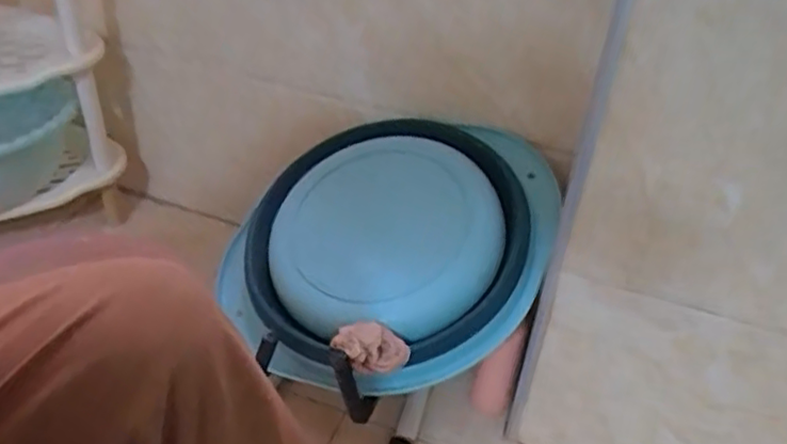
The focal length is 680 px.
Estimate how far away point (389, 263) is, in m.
0.747
